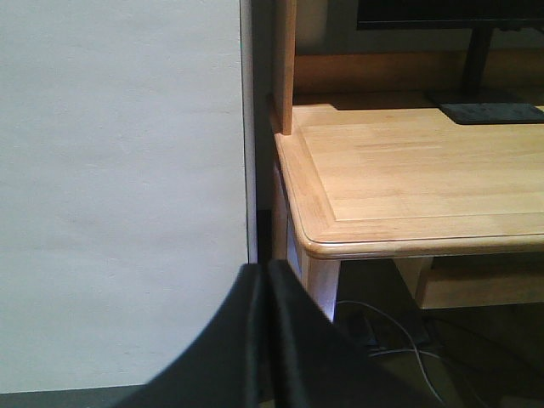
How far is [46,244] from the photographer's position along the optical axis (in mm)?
774

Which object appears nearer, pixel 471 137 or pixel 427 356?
pixel 471 137

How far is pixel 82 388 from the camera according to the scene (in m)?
0.975

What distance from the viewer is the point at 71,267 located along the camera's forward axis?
2.636 ft

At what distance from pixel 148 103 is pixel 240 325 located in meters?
0.619

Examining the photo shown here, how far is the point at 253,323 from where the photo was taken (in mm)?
84

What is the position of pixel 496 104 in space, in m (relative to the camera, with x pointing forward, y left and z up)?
(0.802, -0.440, 0.157)

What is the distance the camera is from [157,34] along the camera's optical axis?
0.605m

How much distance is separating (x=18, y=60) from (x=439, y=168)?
0.621 meters

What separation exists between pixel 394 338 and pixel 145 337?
748 millimetres

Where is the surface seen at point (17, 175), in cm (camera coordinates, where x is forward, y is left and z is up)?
(70.3, 40.8, 1.9)

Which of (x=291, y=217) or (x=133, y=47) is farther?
(x=133, y=47)

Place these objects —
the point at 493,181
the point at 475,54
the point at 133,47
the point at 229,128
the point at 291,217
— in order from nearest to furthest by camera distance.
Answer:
1. the point at 291,217
2. the point at 493,181
3. the point at 133,47
4. the point at 229,128
5. the point at 475,54

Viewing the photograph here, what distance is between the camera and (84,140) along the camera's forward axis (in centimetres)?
67.9

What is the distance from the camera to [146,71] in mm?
631

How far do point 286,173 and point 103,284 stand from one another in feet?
1.525

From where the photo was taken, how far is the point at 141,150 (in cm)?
69.5

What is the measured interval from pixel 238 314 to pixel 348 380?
0.096 ft

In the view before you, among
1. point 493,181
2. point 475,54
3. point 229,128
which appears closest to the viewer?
point 493,181

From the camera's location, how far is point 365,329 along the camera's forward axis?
4.259 feet

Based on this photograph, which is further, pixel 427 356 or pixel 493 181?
pixel 427 356

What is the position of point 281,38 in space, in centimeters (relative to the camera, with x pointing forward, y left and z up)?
(64.2, -2.8, 22.5)

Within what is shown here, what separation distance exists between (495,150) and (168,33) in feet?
1.689
